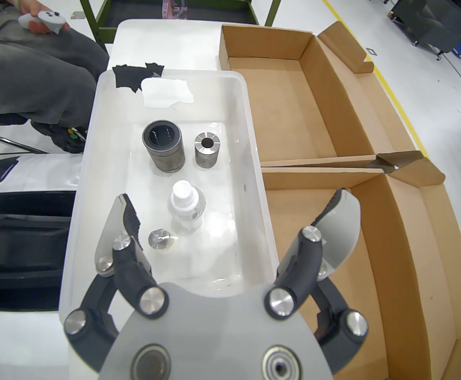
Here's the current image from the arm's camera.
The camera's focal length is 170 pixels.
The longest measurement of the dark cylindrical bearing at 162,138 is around 0.078 meters.
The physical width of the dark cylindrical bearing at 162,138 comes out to 0.045 meters.
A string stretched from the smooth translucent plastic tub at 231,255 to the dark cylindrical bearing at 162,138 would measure 0.204 meters.
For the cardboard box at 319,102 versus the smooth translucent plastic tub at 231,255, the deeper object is the cardboard box.
